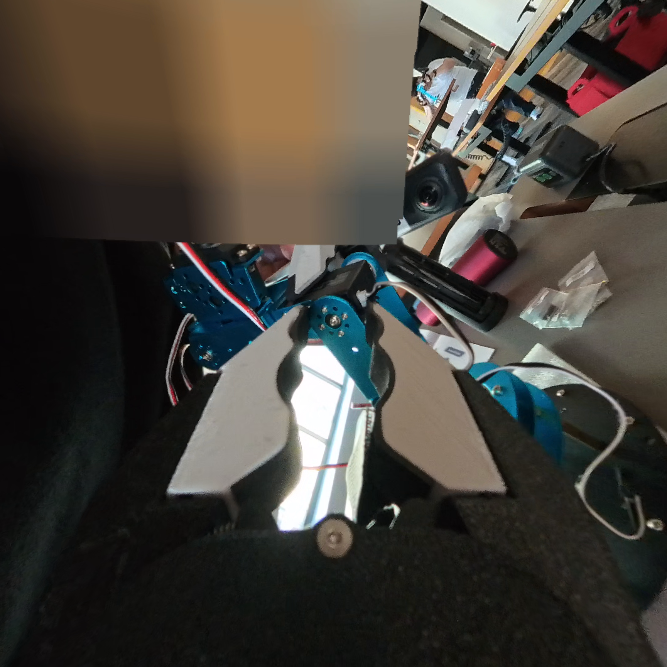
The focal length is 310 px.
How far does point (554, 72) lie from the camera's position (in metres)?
3.887

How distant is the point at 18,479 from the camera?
115 mm

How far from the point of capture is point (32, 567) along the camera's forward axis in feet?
0.386

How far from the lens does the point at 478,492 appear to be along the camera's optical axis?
0.201 feet

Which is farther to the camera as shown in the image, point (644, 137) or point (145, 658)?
point (644, 137)

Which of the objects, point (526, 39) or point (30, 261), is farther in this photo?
point (526, 39)

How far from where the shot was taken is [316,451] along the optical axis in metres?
3.026

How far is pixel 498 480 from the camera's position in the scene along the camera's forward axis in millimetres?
63

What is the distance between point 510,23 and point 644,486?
24.622 feet

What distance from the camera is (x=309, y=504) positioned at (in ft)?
7.854

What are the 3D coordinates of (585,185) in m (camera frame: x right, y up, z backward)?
(0.310, 0.181, -0.382)

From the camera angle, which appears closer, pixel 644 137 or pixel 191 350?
pixel 191 350

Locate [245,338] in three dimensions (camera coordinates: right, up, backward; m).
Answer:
(-0.050, -0.004, -0.178)

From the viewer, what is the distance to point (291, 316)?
4.83 inches

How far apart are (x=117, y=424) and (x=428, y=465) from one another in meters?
0.175

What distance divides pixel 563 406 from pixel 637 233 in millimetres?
169

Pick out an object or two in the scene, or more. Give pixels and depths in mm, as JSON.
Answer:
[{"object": "grey table", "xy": [629, 273], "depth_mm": 247}]

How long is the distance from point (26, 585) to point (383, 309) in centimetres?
17.1
